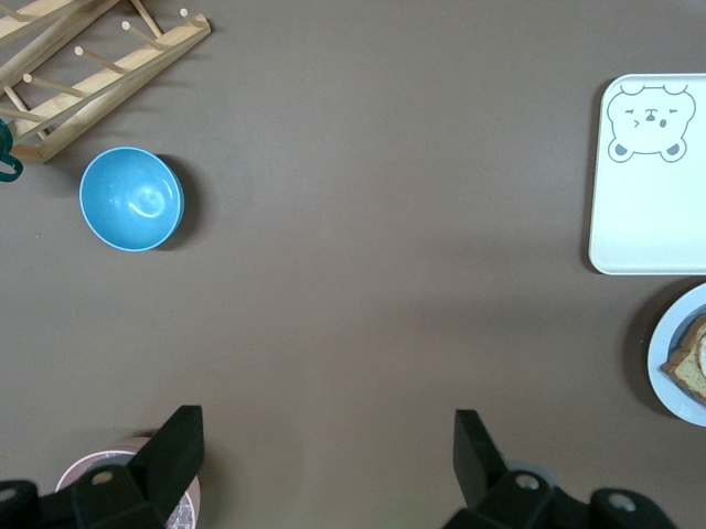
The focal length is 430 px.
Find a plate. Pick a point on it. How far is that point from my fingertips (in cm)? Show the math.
Where the fingertips would meet: pixel (329, 430), depth ≈ 16.4 cm
Plate: pixel (648, 215), depth ≈ 58.7 cm
Ahead = object depth - fingertip depth = 58.7 - 16.4 = 42.3 cm
Right of the fingertips ≈ 41.4 cm
Down from the fingertips ≈ -13.7 cm
Straight-line distance = √(ahead² + right² + down²) = √(42.3² + 41.4² + (-13.7)²) = 60.8 cm
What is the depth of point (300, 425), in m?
0.649
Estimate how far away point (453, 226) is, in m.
0.598
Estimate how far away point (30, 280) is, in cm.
62.6
